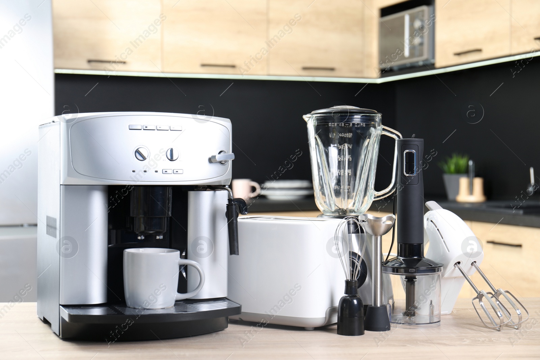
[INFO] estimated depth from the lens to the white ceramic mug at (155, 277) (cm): 142.8
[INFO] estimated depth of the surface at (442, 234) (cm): 156.1
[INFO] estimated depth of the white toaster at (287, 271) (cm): 150.7
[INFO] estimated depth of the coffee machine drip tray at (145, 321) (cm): 141.3
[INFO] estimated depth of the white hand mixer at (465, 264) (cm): 155.7
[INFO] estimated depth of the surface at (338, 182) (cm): 171.4
